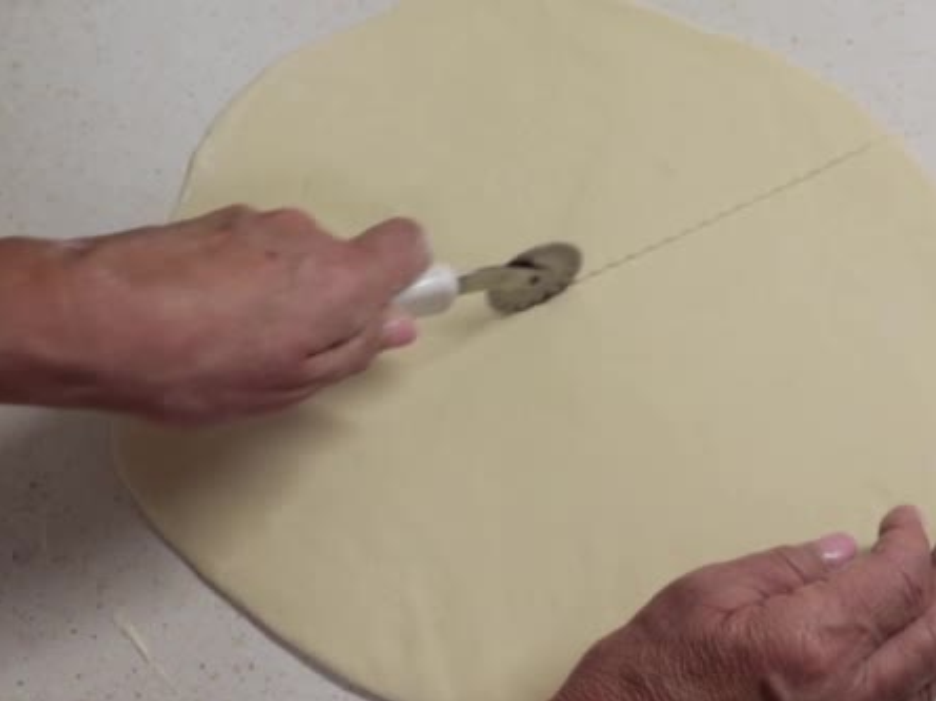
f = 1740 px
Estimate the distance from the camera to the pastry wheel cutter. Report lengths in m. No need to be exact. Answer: approx. 0.68 metres
